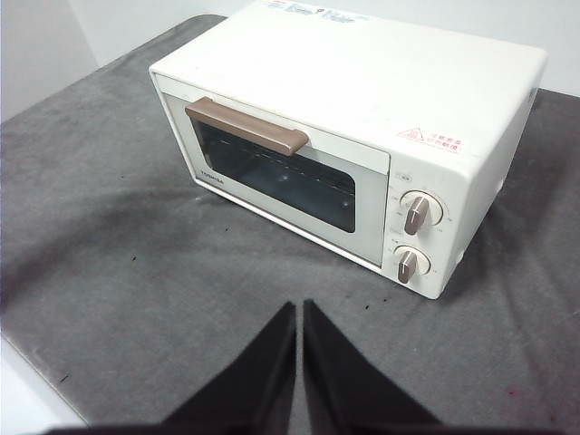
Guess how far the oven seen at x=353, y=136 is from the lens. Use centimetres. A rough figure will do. 34 cm
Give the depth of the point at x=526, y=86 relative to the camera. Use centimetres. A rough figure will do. 36 cm
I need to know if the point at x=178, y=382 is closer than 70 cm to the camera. yes
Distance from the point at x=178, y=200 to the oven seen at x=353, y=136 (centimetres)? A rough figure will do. 34 cm
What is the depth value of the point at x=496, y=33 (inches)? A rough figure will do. 26 in
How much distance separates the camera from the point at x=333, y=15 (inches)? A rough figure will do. 19 in
